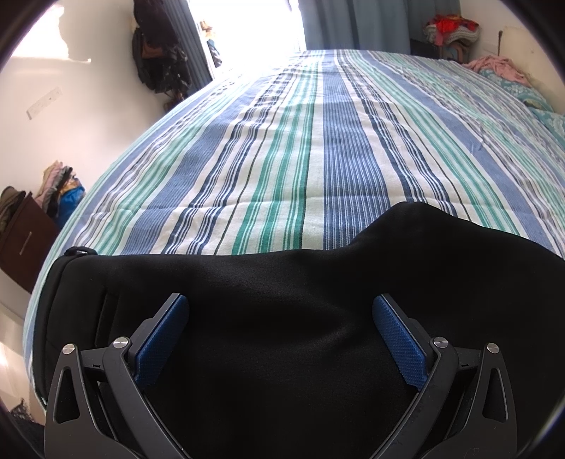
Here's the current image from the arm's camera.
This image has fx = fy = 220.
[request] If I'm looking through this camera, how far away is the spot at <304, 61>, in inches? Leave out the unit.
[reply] 27.9
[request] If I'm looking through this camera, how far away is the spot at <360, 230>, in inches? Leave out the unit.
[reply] 5.6
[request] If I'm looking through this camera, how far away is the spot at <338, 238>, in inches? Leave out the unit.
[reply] 5.6
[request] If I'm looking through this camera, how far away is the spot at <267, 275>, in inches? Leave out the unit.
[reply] 4.5
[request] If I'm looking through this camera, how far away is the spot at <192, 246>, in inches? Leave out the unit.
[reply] 6.6
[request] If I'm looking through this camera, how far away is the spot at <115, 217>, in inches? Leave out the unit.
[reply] 9.0
